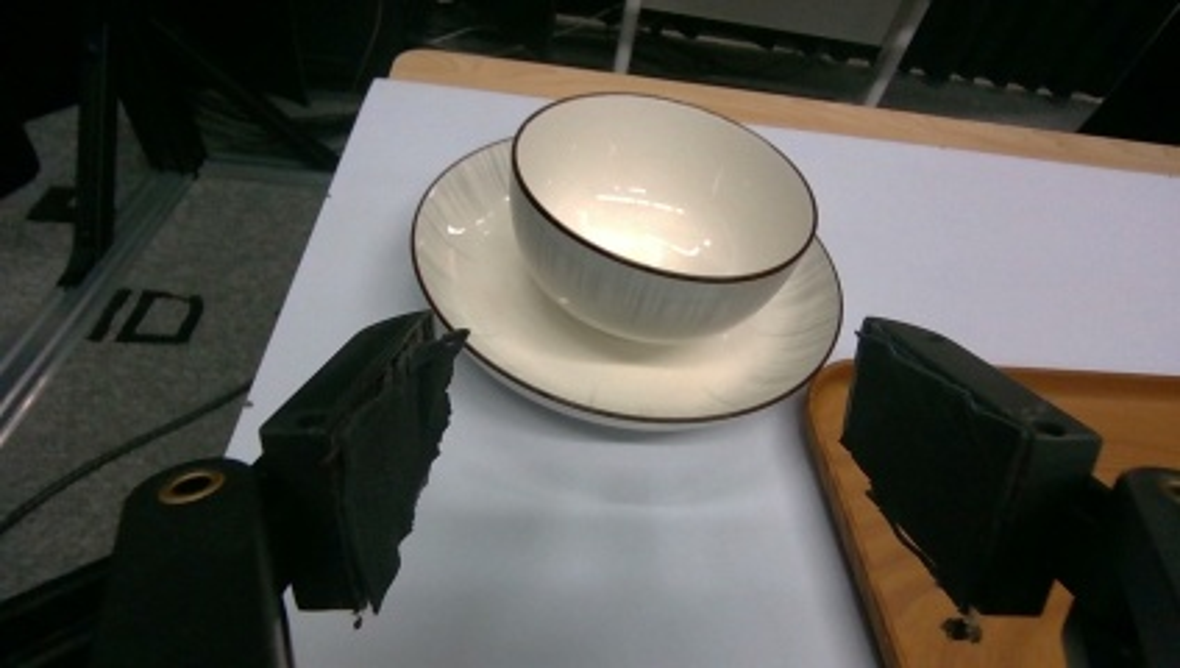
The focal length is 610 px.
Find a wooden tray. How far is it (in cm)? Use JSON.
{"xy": [1128, 404], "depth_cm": 27.7}
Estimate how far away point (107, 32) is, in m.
1.031
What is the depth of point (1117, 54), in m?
2.145
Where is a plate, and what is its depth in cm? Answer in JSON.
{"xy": [616, 382], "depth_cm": 23.4}
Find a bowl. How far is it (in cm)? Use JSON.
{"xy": [666, 204], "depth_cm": 27.5}
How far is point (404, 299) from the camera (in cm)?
26.0
